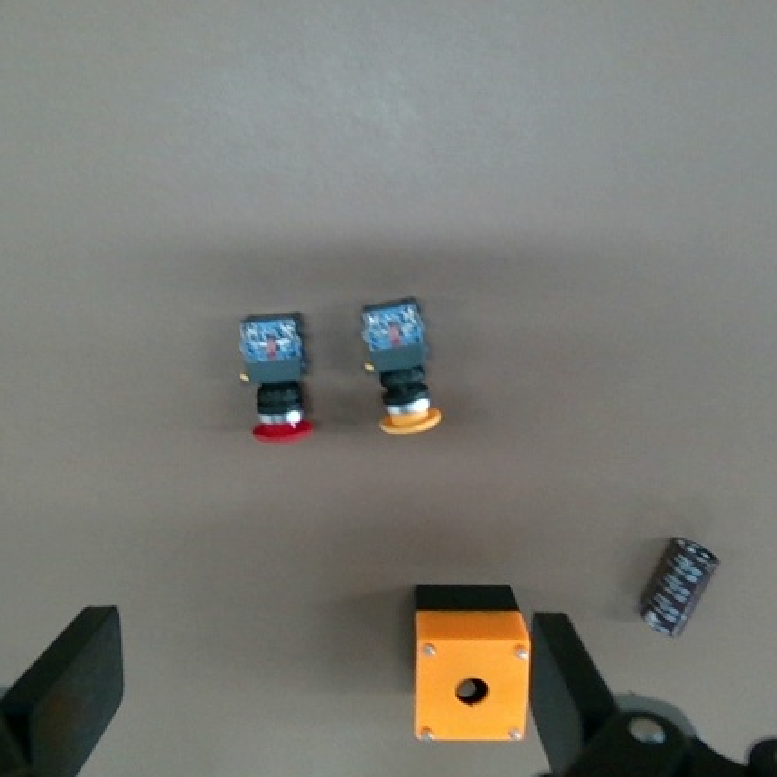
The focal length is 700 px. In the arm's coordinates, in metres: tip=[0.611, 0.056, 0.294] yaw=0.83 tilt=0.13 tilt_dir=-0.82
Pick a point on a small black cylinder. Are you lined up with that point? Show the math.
Small black cylinder: at (680, 588)
Going straight down, the gripper lands at: (362, 353)
Offset right in the picture ≈ 0.215 m
Offset up in the picture ≈ -0.162 m
Picture right, in the arm's axes = (cos(yaw), sin(yaw)) = (cos(0.83), sin(0.83)) = (0.675, 0.738)
Picture up, in the arm's axes = (-sin(yaw), cos(yaw)) = (-0.738, 0.675)
Move = offset right · picture right + offset up · picture up = 0.215 · (0.675, 0.738) + (-0.162) · (-0.738, 0.675) = (0.265, 0.049) m
Goal = tip + move = (0.611, 0.056) + (0.265, 0.049) = (0.876, 0.105) m
Length of the move = √(0.265² + 0.049²) = 0.269 m
Lined up (within 0.02 m)? 0.269 ≥ 0.02, so no
